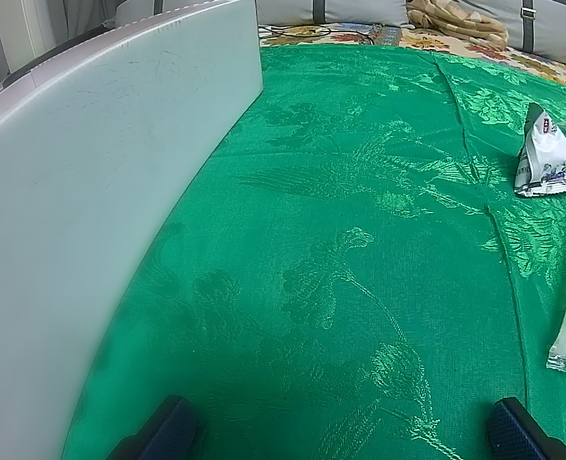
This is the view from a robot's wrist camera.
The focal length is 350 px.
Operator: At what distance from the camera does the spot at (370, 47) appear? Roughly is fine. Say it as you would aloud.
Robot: Four hundred thirty-seven millimetres
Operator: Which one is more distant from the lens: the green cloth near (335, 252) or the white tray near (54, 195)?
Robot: The green cloth
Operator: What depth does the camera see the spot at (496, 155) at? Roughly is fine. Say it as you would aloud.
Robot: Two hundred nine millimetres
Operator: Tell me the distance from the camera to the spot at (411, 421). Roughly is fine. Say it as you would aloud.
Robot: Ninety-five millimetres
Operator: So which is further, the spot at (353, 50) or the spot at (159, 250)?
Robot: The spot at (353, 50)
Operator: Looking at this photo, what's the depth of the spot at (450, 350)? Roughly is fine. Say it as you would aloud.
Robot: One hundred twelve millimetres
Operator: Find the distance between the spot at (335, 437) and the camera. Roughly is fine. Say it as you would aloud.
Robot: Ninety-six millimetres
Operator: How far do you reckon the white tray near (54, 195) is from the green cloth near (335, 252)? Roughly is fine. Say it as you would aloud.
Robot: One hundred twenty-one millimetres
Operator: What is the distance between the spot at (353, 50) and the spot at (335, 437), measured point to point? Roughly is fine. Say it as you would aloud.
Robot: Four hundred sixty millimetres
